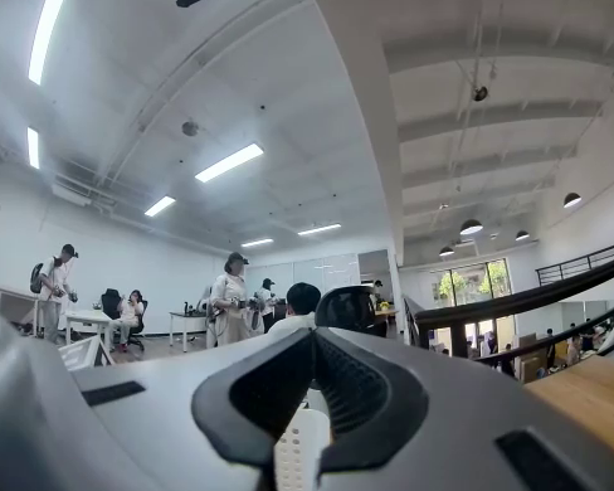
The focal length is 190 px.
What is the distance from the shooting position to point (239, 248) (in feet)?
21.40

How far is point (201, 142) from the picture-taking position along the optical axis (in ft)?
9.12

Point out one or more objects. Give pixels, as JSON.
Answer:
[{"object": "basket wall", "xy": [297, 457]}]

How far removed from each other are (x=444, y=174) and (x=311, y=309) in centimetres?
464.7

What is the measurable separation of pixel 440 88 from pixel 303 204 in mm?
4041

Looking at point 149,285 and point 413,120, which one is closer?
point 413,120

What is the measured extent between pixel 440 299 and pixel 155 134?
314.10 inches

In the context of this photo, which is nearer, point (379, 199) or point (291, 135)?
point (291, 135)

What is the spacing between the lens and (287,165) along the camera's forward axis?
11.795 ft

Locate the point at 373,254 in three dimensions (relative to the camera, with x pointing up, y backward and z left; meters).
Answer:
(-0.278, -5.190, -1.867)

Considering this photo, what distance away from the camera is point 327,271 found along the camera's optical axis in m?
5.54

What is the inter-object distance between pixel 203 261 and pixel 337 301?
586.6cm

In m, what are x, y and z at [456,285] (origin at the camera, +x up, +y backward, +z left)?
(-1.300, -4.953, -4.633)

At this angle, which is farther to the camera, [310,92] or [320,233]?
[320,233]

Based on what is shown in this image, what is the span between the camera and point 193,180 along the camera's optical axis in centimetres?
375.7

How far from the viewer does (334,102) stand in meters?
2.26

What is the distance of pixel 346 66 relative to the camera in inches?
27.45

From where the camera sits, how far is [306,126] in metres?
2.69
